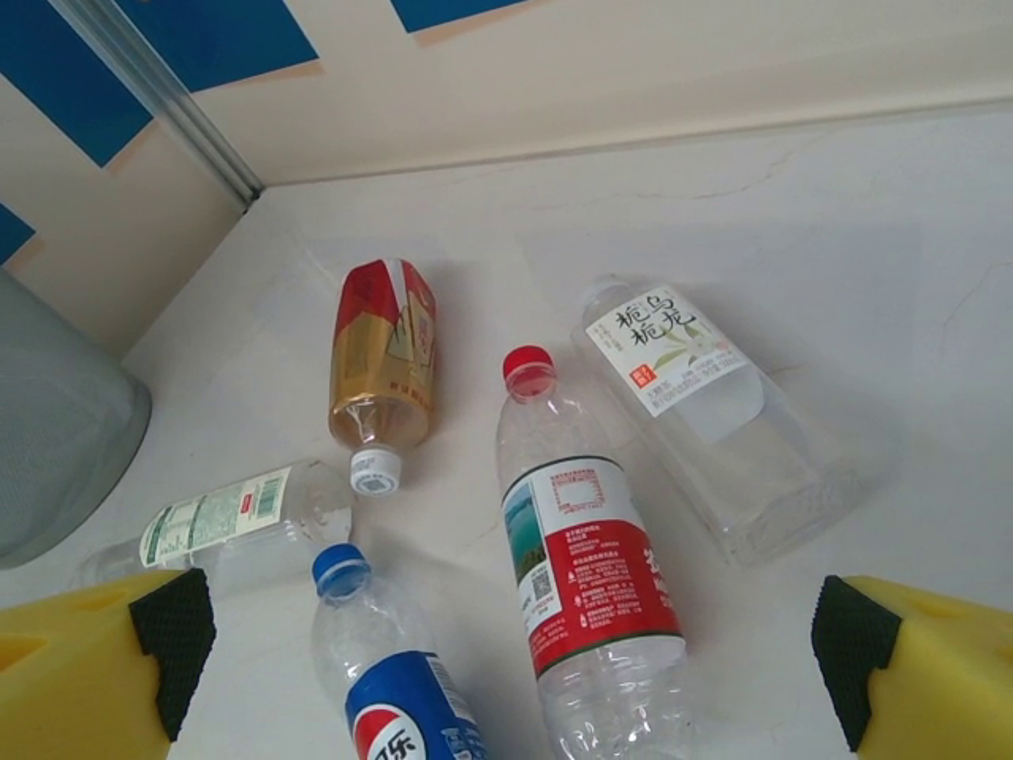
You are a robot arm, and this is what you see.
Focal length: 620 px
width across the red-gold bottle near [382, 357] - 6.7 centimetres
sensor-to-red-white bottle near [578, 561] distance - 26.9 centimetres
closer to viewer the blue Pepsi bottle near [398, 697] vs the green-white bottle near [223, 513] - the blue Pepsi bottle
